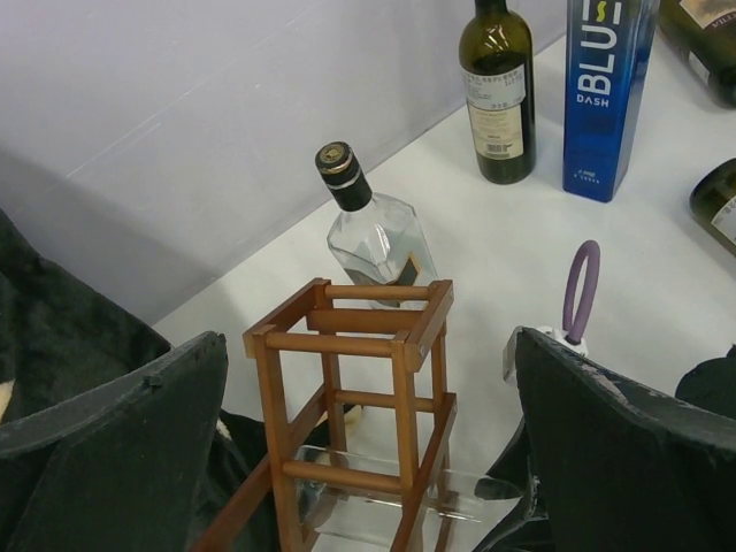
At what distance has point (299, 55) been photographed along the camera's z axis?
1.899ft

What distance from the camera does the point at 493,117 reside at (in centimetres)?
54.4

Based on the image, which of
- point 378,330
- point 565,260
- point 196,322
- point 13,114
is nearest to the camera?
point 378,330

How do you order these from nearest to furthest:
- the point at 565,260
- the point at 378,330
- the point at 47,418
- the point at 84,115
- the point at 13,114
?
1. the point at 47,418
2. the point at 378,330
3. the point at 13,114
4. the point at 84,115
5. the point at 565,260

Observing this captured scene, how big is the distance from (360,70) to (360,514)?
518 millimetres

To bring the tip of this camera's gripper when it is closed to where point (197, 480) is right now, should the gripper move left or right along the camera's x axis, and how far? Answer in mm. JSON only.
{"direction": "left", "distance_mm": 43}

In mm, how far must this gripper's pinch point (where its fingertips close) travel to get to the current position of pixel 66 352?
348

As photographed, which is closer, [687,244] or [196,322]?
[687,244]

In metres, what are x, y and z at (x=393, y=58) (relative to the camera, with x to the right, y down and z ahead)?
(0.034, -0.283, 0.643)

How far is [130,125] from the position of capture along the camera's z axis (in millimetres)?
533

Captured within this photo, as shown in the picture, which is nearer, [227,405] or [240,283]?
[227,405]

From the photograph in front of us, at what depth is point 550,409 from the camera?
0.384ft

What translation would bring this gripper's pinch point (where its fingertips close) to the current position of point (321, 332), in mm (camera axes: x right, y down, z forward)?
(-42, 31, 293)

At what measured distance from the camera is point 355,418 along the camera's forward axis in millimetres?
527

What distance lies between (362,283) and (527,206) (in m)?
0.273

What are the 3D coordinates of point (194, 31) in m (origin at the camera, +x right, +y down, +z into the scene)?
(-0.176, -0.249, 0.506)

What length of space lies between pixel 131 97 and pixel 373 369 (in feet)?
1.279

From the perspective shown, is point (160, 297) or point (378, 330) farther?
point (160, 297)

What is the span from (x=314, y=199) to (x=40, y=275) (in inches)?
15.13

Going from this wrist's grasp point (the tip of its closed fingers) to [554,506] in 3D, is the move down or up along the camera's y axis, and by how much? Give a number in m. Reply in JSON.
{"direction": "down", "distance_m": 0.035}

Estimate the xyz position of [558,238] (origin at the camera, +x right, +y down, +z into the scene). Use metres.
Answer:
(0.224, -0.044, 0.580)

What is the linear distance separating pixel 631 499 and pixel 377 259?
337 mm

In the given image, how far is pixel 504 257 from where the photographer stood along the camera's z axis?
59.0 centimetres

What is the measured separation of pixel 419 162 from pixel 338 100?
143 mm

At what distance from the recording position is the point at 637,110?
0.501 meters

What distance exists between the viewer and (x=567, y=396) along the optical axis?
107mm

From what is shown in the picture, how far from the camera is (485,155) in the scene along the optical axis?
1.984 feet
